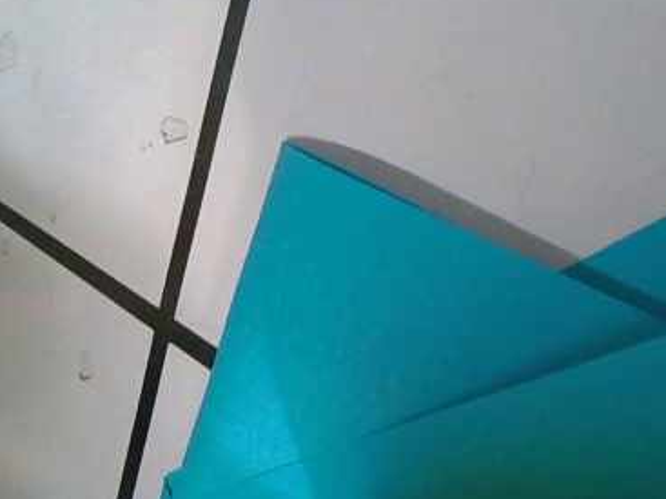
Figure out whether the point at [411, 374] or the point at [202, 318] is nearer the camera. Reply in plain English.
The point at [411, 374] is closest.
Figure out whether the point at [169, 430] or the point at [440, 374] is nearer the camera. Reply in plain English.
The point at [440, 374] is closest.
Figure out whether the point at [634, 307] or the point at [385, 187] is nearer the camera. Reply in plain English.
The point at [634, 307] is closest.
